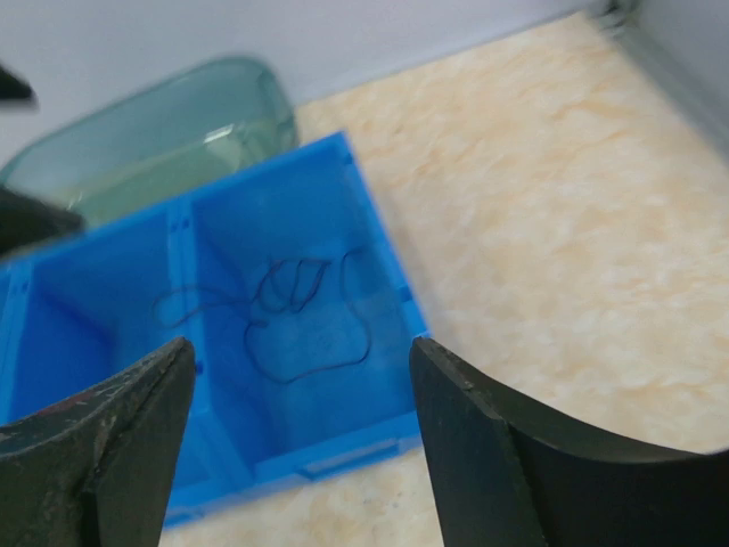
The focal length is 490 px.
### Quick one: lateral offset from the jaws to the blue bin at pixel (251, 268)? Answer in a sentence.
It comes to 2.4 inches left.

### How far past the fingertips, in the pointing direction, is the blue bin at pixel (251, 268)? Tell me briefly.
9.5 inches.

